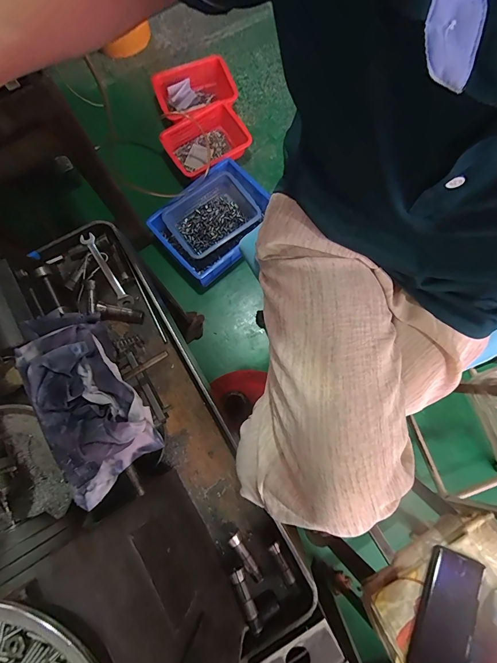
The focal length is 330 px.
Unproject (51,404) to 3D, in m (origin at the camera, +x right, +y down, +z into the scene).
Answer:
(-0.184, 0.068, 0.309)

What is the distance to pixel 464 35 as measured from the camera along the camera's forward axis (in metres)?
0.145

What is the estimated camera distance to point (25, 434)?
14.19 inches

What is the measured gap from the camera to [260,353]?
1216mm

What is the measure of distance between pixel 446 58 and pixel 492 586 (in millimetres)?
634

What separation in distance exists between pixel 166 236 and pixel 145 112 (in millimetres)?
610

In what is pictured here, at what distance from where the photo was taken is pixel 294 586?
46.6 centimetres

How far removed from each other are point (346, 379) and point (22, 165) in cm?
87.0

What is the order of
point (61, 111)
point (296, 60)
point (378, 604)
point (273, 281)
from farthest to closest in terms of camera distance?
point (61, 111) → point (378, 604) → point (273, 281) → point (296, 60)

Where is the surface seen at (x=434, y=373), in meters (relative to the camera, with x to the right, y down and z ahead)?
(0.214, 0.049, 0.381)

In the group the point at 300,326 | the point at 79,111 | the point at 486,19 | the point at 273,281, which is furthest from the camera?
the point at 79,111

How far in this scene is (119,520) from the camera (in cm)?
33.6

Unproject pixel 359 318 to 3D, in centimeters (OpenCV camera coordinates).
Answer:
(11.4, -1.3, 34.1)

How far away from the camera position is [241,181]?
4.185 ft

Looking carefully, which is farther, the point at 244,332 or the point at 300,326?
the point at 244,332

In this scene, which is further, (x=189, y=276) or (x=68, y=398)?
(x=189, y=276)

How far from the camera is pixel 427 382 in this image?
1.256ft

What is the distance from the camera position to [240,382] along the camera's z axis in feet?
2.761

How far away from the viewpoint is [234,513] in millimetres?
506

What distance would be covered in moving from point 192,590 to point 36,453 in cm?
23.4

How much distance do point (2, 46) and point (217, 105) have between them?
1.233 metres

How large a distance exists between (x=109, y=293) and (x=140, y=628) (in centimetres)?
45.6

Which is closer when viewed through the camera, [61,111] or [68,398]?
[68,398]
